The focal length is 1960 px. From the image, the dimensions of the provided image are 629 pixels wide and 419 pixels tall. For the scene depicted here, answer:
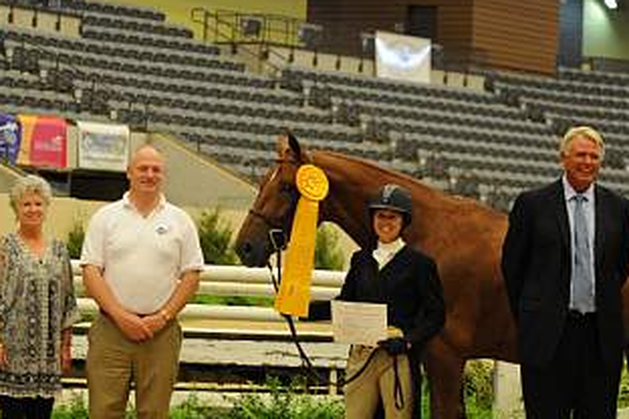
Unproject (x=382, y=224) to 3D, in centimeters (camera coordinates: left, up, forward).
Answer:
(-32, -7, 925)

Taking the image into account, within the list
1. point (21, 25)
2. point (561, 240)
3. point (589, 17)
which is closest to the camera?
point (561, 240)

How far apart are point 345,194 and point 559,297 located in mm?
1357

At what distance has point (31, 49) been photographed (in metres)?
34.2

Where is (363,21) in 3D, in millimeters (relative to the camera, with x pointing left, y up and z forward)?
(-1177, 4492, 46851)

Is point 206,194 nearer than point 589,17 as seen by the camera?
Yes

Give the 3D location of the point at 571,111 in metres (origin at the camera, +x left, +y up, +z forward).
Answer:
(-5.87, 2.23, 44.79)

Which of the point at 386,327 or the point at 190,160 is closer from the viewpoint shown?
the point at 386,327

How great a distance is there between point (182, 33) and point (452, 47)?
8.20 m

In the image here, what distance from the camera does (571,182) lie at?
913cm

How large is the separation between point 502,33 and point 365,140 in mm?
10084

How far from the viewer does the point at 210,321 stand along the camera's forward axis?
12.4 m

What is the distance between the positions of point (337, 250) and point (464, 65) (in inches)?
814

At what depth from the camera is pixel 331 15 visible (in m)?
47.6

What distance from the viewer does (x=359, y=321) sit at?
9113 millimetres

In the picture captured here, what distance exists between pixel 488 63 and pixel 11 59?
15.5m

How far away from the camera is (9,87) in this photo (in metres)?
31.5

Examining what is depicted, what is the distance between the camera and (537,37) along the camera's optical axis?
47.5m

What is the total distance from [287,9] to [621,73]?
32.0 ft

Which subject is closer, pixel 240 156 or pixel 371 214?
pixel 371 214

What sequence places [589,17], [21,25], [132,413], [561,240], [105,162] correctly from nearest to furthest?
[561,240]
[132,413]
[105,162]
[21,25]
[589,17]

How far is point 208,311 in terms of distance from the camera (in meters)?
11.3

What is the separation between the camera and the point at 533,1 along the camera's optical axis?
155 feet
